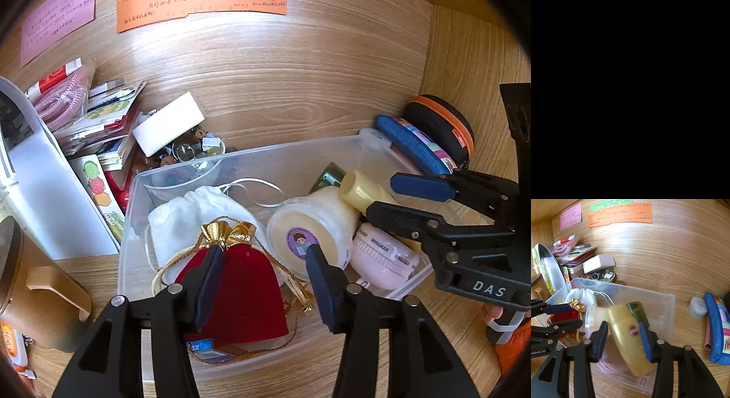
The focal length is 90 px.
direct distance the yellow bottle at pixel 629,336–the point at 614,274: 21.5 cm
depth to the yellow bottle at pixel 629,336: 11.2 cm
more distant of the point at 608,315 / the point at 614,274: the point at 614,274
